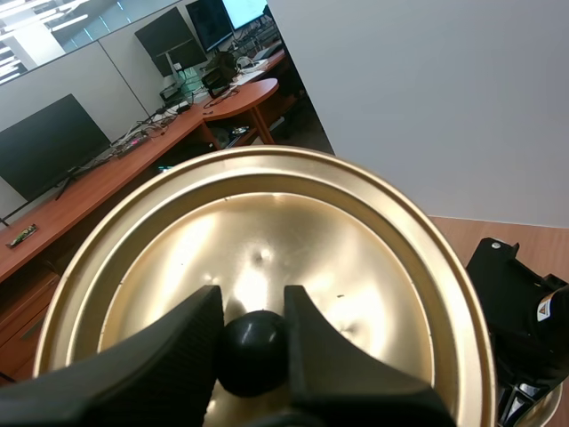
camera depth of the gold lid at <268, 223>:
15.2 cm.
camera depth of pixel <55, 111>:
206.9 cm.
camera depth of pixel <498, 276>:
29.4 cm.
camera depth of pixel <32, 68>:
200.2 cm.
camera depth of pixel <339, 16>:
48.4 cm.
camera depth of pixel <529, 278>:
29.5 cm.
